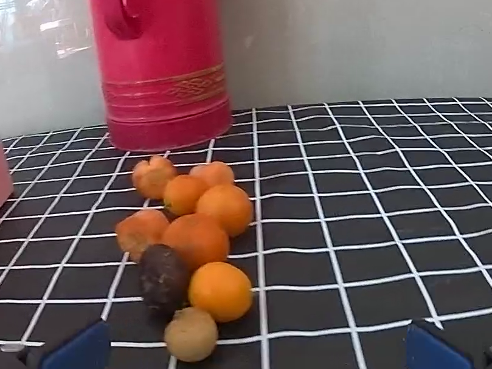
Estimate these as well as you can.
Q: In pixel coordinates where y counts downward from the top row, which of the tall red thermos located at [163, 3] or the dark brown fruit located at [163, 277] has the larger y value?
A: the dark brown fruit
Q: If a function returns true when its first argument is farther from the camera, does `check(the tall red thermos located at [163, 3], the dark brown fruit located at [163, 277])` return true?
A: yes
Q: For the tall red thermos located at [163, 3] and the dark brown fruit located at [163, 277] to be equally far from the camera by moving only the dark brown fruit located at [163, 277], should the dark brown fruit located at [163, 277] go away from the camera or toward the camera?
A: away from the camera
Q: Which of the tall red thermos located at [163, 3] or the small yellowish fruit located at [191, 333] has the larger y coordinate if y increases upward in the image?
A: the tall red thermos
Q: To push the tall red thermos located at [163, 3] off the farther of the photo's left and right edges, which side of it do I poke, left or right?
A: left
